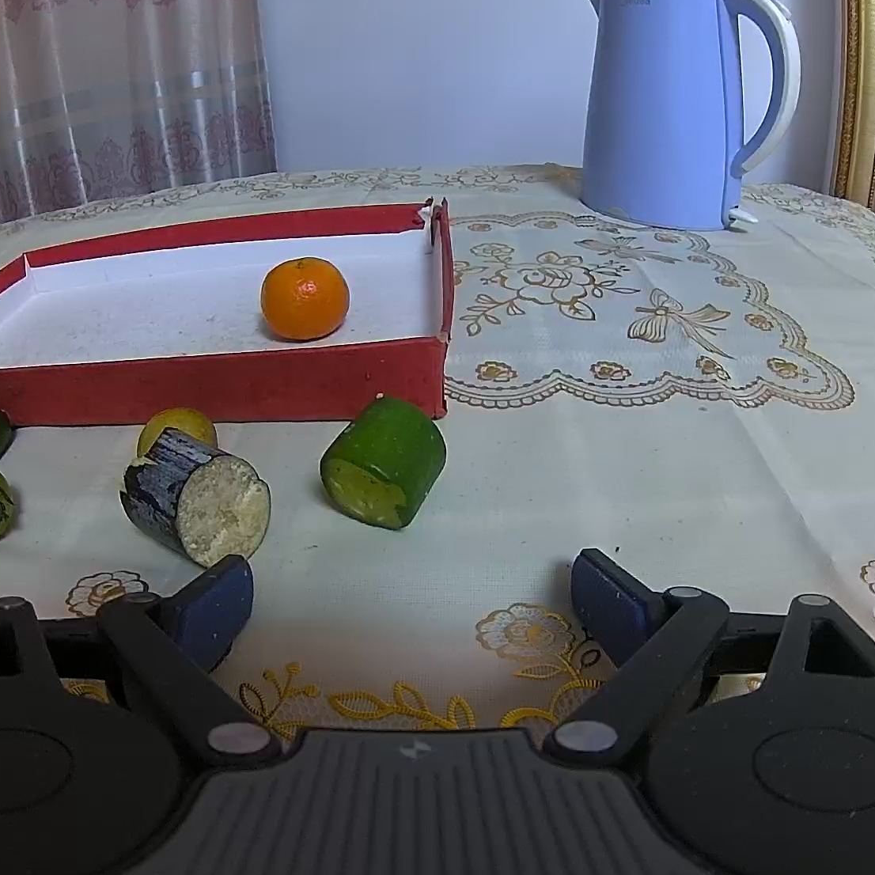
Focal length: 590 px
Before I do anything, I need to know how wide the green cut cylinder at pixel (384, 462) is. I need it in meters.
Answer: approximately 0.031 m
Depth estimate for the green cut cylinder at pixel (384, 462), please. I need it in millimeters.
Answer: approximately 163 mm
